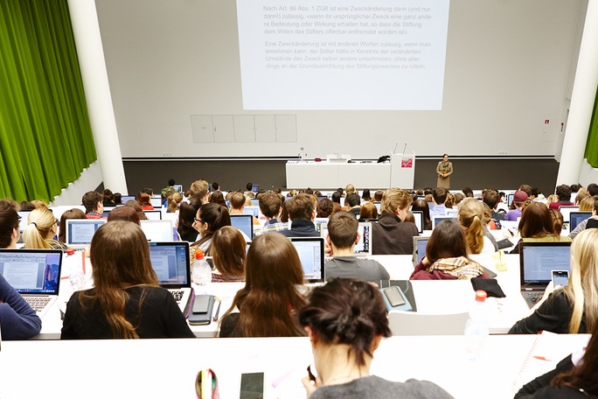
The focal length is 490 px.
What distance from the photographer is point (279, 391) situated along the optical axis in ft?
5.86

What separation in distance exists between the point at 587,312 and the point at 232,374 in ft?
5.33

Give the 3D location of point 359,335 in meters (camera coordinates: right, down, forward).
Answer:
(0.15, 0.33, 1.18)

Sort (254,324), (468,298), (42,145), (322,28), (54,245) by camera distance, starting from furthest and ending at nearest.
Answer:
1. (322,28)
2. (42,145)
3. (54,245)
4. (468,298)
5. (254,324)

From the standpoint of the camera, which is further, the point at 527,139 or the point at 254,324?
the point at 527,139

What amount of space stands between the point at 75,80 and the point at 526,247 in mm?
10287

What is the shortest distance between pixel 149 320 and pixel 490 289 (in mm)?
1994

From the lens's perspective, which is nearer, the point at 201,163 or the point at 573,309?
the point at 573,309

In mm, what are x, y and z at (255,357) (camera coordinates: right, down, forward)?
(-174, 643, 1998)

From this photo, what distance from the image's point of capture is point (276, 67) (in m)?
11.7

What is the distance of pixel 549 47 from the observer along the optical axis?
11403 mm

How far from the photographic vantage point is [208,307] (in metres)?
2.94

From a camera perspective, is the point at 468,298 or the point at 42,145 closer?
the point at 468,298

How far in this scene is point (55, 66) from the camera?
32.3ft

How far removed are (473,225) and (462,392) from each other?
2484 mm

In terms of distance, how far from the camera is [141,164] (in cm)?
1266

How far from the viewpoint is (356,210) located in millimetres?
5887

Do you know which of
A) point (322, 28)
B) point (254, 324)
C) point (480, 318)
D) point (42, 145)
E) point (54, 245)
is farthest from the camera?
point (322, 28)

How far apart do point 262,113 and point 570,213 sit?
26.8 ft

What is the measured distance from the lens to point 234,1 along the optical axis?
1147 cm

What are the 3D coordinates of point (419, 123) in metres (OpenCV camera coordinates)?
(2.96, -1.85, 12.06)

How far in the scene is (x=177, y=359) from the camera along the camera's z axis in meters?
2.01

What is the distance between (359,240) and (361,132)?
8292mm
